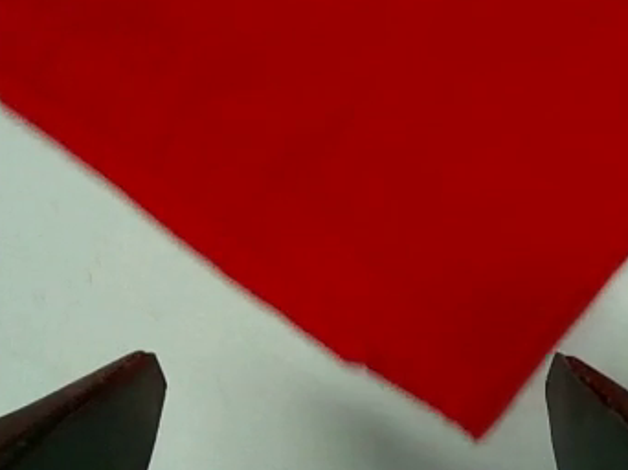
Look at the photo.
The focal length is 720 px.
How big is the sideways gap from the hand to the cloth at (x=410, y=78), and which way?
right: 1.4 centimeters

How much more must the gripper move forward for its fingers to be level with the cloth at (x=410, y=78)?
approximately 10.8 centimeters

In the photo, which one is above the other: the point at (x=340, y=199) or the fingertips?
the point at (x=340, y=199)

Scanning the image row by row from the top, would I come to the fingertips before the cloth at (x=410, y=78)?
no

